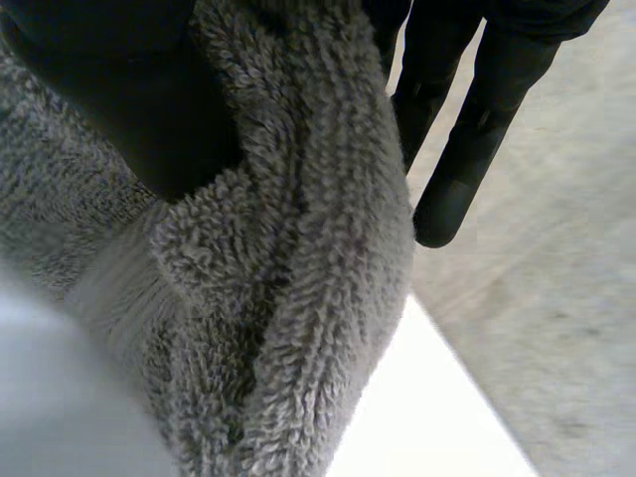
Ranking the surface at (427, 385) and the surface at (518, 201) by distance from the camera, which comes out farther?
The surface at (518, 201)
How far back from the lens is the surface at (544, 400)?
Roughly 0.510 meters
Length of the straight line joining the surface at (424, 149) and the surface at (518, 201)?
Roughly 0.190 meters
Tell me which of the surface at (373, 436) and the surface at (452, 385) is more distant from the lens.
The surface at (452, 385)
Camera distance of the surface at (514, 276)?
Roughly 0.571 meters
